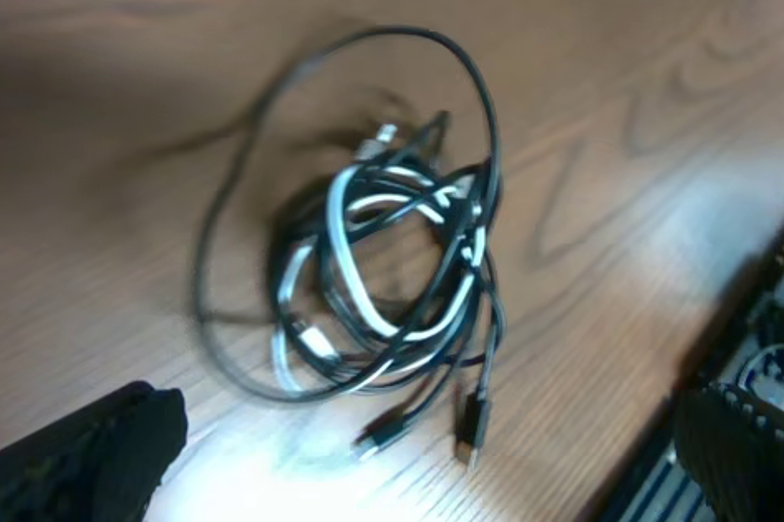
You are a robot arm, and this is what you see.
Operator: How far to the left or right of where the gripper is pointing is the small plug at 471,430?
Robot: right 2.2 cm
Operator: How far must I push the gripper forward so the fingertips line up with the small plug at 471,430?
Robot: 15.1 cm
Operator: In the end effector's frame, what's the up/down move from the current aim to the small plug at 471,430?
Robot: down 16.6 cm
